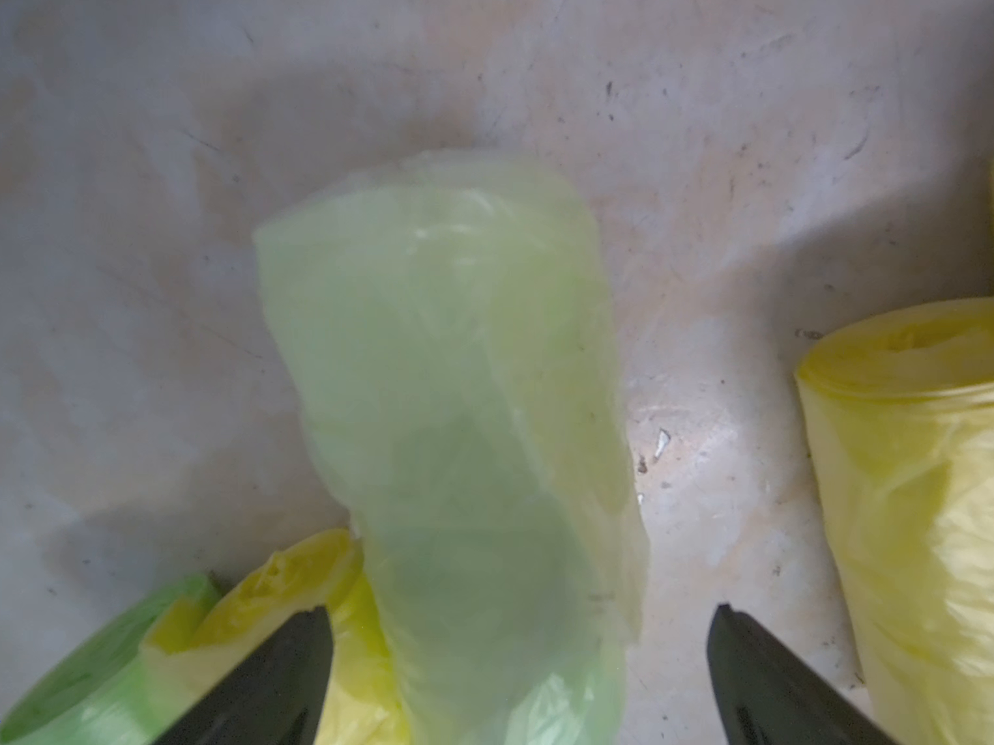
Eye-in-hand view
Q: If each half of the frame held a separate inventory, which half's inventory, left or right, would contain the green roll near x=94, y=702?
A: left
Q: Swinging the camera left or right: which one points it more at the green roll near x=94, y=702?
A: left
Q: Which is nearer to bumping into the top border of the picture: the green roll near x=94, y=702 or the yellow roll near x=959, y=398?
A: the yellow roll
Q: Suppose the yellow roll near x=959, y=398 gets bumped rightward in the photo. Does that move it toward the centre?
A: no
